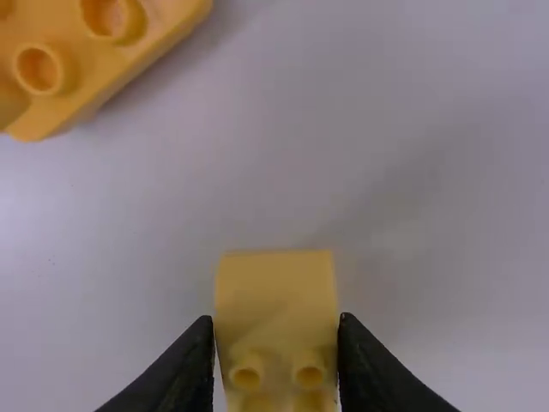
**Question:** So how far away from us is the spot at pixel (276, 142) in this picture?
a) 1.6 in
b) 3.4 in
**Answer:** b) 3.4 in

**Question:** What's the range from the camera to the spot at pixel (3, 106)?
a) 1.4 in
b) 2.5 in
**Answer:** b) 2.5 in

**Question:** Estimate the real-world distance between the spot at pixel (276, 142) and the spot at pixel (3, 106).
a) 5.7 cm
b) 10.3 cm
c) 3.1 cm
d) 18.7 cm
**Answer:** a) 5.7 cm

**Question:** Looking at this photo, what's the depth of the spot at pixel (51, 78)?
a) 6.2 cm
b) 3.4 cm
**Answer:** a) 6.2 cm

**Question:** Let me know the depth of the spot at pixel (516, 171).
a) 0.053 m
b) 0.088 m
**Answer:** b) 0.088 m

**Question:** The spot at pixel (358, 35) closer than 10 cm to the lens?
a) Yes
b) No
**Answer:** a) Yes

